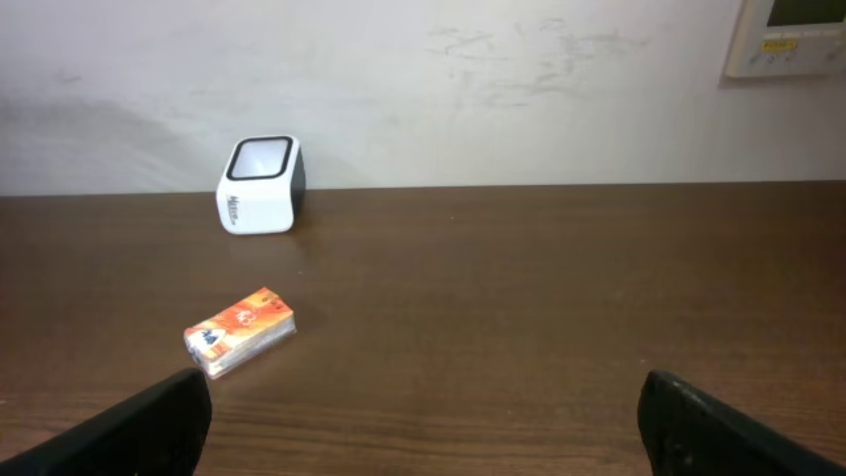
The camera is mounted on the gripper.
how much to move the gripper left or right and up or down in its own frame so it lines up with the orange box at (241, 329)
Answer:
0.141 meters left / 0.135 meters down.
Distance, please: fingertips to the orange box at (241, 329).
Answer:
0.281 meters.
